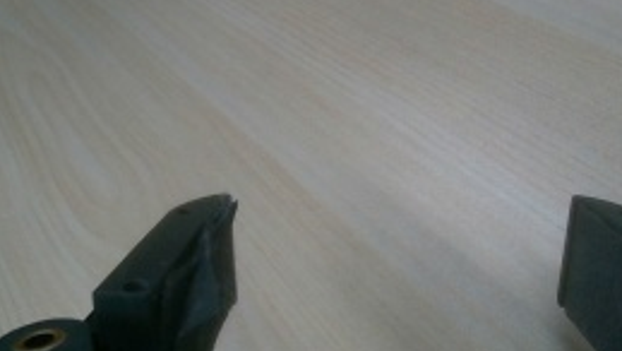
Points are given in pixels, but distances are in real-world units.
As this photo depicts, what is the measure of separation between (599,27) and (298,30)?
0.320ft

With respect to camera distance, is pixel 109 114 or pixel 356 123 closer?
pixel 356 123

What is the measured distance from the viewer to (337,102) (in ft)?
0.544

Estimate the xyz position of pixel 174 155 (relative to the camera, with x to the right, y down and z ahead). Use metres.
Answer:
(-0.047, -0.007, 0.185)

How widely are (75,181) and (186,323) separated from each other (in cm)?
14.5

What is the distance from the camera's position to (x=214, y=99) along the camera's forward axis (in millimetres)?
189

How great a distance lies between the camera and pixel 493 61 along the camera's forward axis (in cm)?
14.9

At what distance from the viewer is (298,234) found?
0.149 m

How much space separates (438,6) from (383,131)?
0.157ft

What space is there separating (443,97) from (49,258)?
0.472 ft

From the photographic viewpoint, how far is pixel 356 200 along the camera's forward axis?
0.483 feet

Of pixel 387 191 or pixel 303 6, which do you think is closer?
pixel 387 191

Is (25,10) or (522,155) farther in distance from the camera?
(25,10)

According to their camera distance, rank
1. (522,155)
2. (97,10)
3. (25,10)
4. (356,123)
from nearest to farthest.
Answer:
(522,155)
(356,123)
(97,10)
(25,10)

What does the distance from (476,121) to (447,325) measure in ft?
0.186

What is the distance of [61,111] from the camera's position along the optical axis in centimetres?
22.4

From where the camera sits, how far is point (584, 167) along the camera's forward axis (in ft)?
0.409

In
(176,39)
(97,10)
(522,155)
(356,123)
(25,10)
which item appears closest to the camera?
(522,155)

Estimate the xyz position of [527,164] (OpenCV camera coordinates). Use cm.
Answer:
(5.6, -0.3, 13.1)

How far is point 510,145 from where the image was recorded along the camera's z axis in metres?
0.135

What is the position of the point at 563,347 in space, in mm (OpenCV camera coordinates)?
(55, 37, 109)

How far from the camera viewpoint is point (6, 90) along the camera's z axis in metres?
0.249

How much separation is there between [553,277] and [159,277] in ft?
0.295
